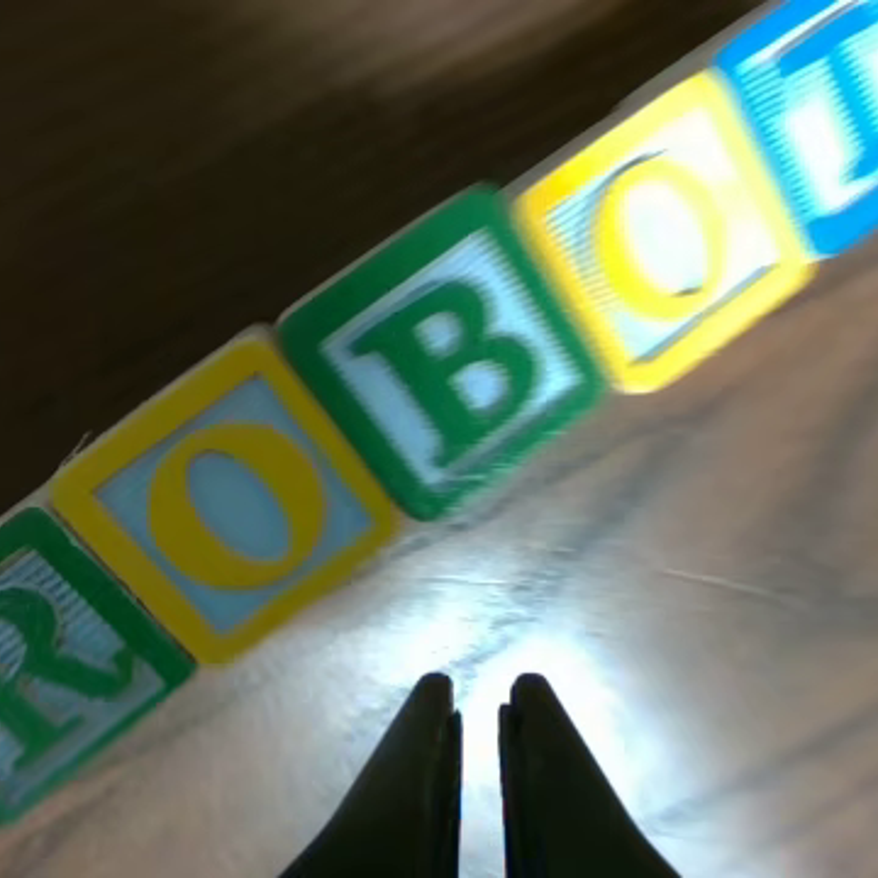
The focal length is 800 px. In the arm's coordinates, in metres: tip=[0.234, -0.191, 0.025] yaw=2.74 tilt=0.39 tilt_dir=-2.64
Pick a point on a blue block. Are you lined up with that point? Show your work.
Blue block: pixel (849, 71)
Going straight down, the gripper lands at: (414, 613)
Gap right in the picture ≈ 0.049 m
Gap up in the picture ≈ 0.078 m
Picture right, in the arm's axes = (cos(yaw), sin(yaw)) = (cos(2.74), sin(2.74)) = (-0.920, 0.391)
Picture up, in the arm's axes = (-sin(yaw), cos(yaw)) = (-0.391, -0.920)
Move = gap right × picture right + gap up × picture up = 0.049 × (-0.920, 0.391) + 0.078 × (-0.391, -0.920) = (-0.076, -0.053) m
Goal = tip + move = (0.234, -0.191) + (-0.076, -0.053) = (0.158, -0.244) m
Distance to move = √((-0.076)² + (-0.053)²) = 0.093 m
Lined up (within 0.02 m)? 0.093 ≥ 0.02, so no
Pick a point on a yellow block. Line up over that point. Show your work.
Yellow block: pixel (654, 220)
Going straight down, the gripper lands at: (414, 613)
Gap right in the picture ≈ 0.024 m
Gap up in the picture ≈ 0.060 m
Picture right, in the arm's axes = (cos(yaw), sin(yaw)) = (cos(2.74), sin(2.74)) = (-0.920, 0.391)
Picture up, in the arm's axes = (-sin(yaw), cos(yaw)) = (-0.391, -0.920)
Move = gap right × picture right + gap up × picture up = 0.024 × (-0.920, 0.391) + 0.060 × (-0.391, -0.920) = (-0.046, -0.046) m
Goal = tip + move = (0.234, -0.191) + (-0.046, -0.046) = (0.188, -0.237) m
Distance to move = √((-0.046)² + (-0.046)²) = 0.065 m
Lined up before the move (within 0.02 m)? 0.065 ≥ 0.02, so no
